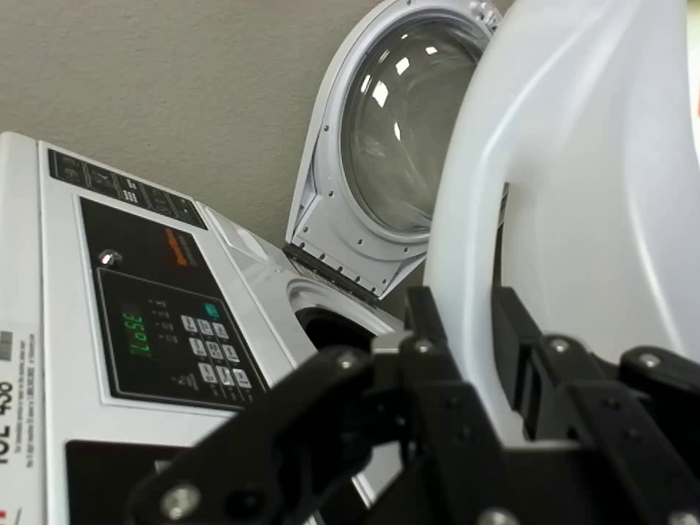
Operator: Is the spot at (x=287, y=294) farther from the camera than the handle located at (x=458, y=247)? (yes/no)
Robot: Yes
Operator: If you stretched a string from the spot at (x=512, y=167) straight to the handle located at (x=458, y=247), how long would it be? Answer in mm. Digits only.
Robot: 35
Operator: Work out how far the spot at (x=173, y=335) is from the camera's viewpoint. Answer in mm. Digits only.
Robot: 420
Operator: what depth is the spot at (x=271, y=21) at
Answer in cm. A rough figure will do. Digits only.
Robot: 80
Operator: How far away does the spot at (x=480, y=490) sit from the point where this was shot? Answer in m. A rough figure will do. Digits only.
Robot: 0.07
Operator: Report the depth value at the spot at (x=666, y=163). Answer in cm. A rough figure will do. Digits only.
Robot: 18
